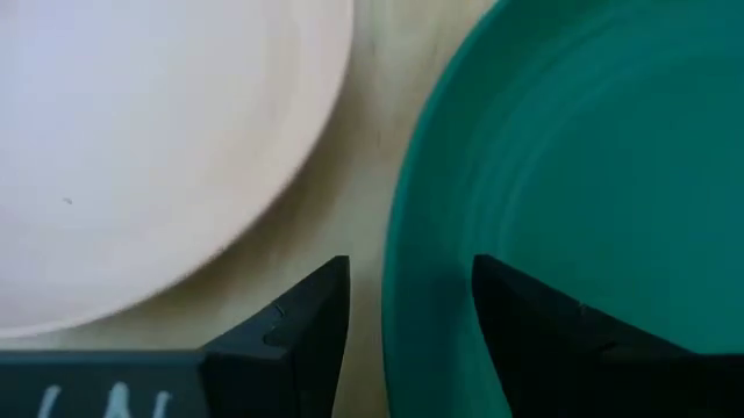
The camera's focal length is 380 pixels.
Quick one: lateral offset from the jaws to the dark green plate located at (572, 175)? (Unit: m) Use a full sentence.
Answer:
The lateral shift required before the jaws line up with the dark green plate located at (572, 175) is 0.057 meters to the right.
in gripper frame, up/down to the dark green plate located at (572, 175)? (Unit: m) Use a full sentence.
Answer:
For the arm to point straight at the dark green plate located at (572, 175), its up/down shift in the gripper's own frame is 0.024 meters up.
how far in front of the tool tip is the dark green plate located at (572, 175), along the approach
(Unit: m) Use a full sentence.
Answer:
The forward offset of the dark green plate located at (572, 175) from the gripper's fingertips along the approach axis is 0.027 meters.
